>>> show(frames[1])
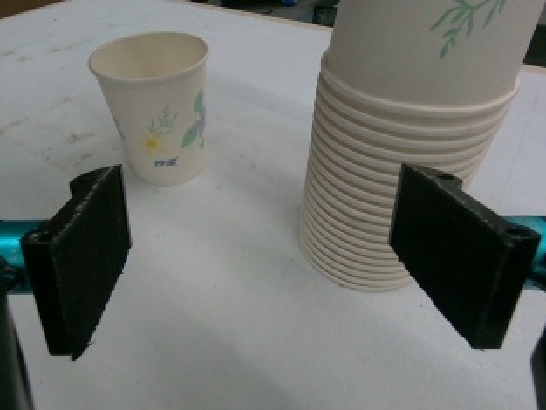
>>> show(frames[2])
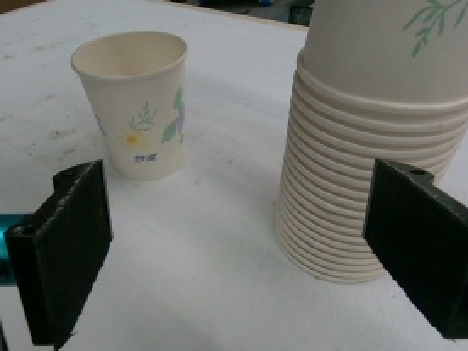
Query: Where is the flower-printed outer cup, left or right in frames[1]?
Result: left
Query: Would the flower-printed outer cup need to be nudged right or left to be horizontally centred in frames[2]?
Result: right
